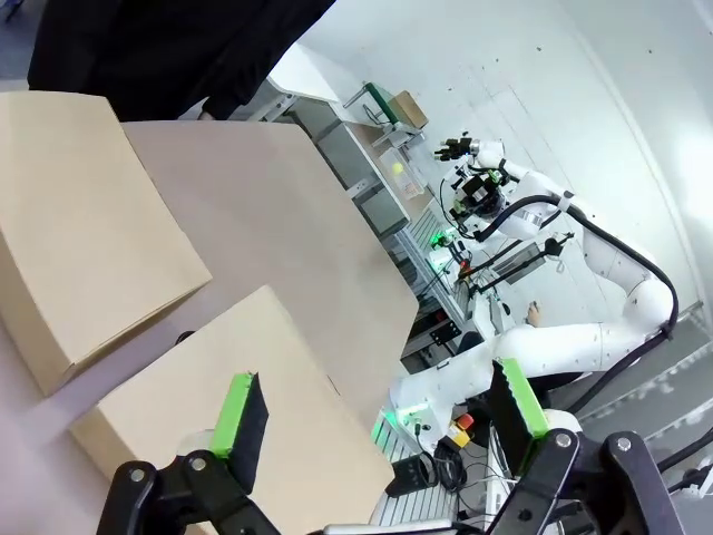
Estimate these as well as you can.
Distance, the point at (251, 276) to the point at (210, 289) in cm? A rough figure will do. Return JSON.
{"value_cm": 9}
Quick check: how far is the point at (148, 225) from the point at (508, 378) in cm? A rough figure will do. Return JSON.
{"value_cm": 33}
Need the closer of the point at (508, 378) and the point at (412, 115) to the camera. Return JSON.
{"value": "point at (508, 378)"}
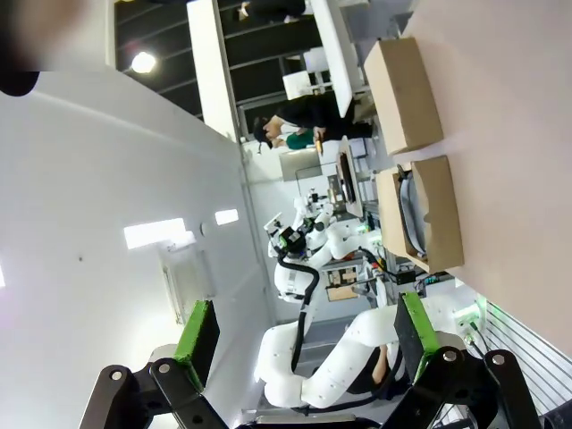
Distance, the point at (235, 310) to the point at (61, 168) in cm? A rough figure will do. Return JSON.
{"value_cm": 314}
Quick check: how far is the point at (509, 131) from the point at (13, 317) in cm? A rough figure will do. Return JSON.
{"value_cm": 193}
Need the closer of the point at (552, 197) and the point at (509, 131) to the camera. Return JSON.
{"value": "point at (552, 197)"}
